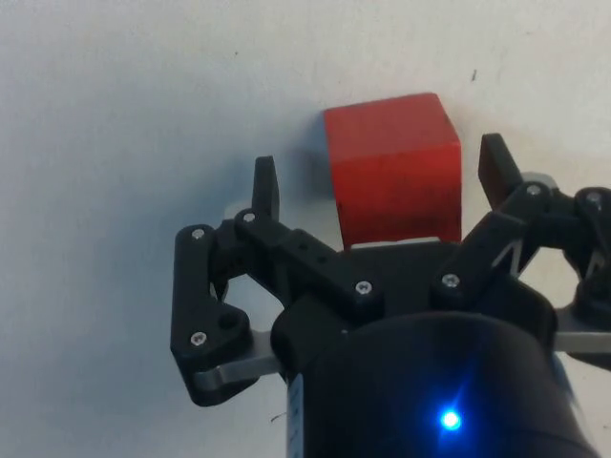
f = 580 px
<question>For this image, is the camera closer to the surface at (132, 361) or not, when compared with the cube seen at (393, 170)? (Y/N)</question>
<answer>N</answer>
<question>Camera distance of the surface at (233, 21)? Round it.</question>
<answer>I'd say 24 centimeters.</answer>
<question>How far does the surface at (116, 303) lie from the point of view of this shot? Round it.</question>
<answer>33 centimeters.</answer>
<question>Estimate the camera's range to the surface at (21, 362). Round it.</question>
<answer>The depth is 36 centimeters.</answer>
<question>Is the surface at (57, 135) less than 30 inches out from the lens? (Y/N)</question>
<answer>Y</answer>
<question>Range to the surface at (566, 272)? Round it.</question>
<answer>The surface at (566, 272) sits about 33 centimeters away.</answer>
